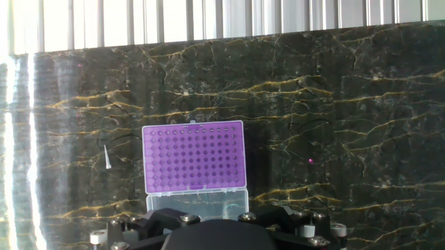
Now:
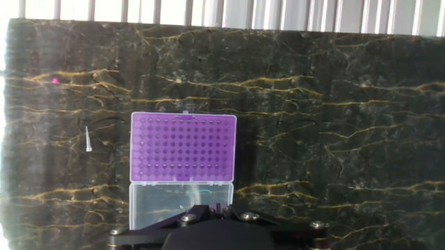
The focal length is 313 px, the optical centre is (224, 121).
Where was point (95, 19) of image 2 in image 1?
[105, 45]
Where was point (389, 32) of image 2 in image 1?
[396, 21]
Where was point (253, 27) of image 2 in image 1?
[253, 34]
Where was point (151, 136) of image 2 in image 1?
[162, 148]
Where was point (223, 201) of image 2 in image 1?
[242, 209]
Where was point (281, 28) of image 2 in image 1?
[282, 31]
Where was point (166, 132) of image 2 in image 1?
[176, 143]
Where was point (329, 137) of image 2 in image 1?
[345, 135]
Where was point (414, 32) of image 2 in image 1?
[424, 18]
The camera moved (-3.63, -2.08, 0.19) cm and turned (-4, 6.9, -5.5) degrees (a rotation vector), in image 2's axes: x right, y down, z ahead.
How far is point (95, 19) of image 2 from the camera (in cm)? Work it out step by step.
In image 1: (105, 45)
Lens distortion: small
With the camera's turn undone = (105, 45) rotated by (4, -6.9, 5.5) degrees = (66, 3)
Shift in x = 66 - 95 = -29 px
Pixels from centre = 66 - 224 = -158 px
Depth = (focal length * move right - pixels from centre * move ahead) / shift = (313 * (-3.63) - (-158) * 0.19) / (-29) = (-1136.19 - (-30.02)) / (-29) = -1106.17 / (-29) = 38.1 cm
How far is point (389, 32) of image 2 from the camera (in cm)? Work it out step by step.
In image 1: (396, 21)
Lens distortion: small
With the camera's turn undone = (396, 21) rotated by (4, -6.9, 5.5) degrees = (362, 18)
Shift in x = 362 - 389 = -27 px
Pixels from centre = 362 - 224 = 138 px
Depth = (focal length * move right - pixels from centre * move ahead) / shift = (313 * (-3.63) - 138 * 0.19) / (-27) = (-1136.19 - 26.22) / (-27) = -1162.41 / (-27) = 43.1 cm
